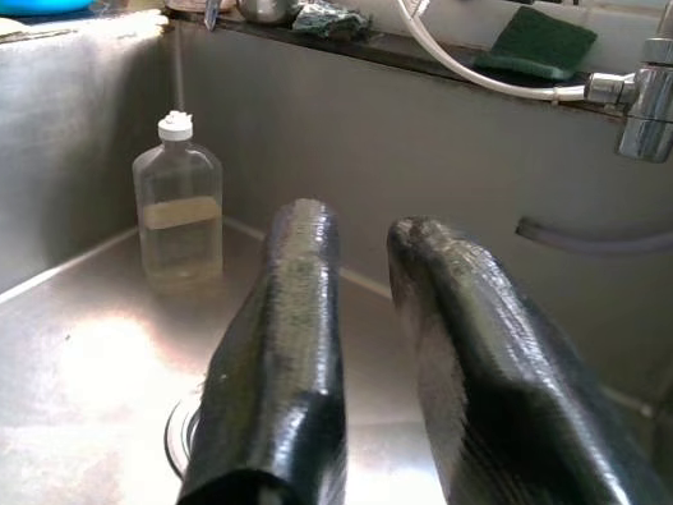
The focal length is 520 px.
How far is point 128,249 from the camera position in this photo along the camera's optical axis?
1.785 ft

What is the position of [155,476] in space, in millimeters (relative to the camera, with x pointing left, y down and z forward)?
(127, 155, 358)

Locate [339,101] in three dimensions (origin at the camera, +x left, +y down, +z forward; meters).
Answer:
(-0.002, -0.137, 0.460)

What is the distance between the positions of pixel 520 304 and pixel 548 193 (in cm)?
36.0

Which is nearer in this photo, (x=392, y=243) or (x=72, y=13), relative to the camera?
(x=392, y=243)

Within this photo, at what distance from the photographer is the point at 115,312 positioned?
48.1cm

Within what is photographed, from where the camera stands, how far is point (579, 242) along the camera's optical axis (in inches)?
15.68

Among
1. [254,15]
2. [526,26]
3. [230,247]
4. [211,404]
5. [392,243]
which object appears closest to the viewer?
[211,404]

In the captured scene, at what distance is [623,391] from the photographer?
434mm

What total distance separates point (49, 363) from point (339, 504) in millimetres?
435

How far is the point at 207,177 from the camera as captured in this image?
0.464m

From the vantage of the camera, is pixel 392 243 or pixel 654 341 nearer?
pixel 392 243

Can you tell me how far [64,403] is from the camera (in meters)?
0.392

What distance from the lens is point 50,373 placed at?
41.2 cm

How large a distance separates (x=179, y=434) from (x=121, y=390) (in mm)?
66

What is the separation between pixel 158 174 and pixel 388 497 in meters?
0.318

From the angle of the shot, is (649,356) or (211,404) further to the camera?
(649,356)

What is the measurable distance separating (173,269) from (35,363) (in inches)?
5.58

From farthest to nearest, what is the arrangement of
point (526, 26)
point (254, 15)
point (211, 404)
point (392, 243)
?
point (254, 15) → point (526, 26) → point (392, 243) → point (211, 404)

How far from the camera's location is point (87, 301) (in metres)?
0.484

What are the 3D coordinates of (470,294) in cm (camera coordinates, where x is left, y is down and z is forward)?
(-1.7, 0.5, 6.9)

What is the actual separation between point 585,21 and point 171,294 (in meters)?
0.426

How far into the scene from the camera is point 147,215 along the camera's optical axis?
1.522ft
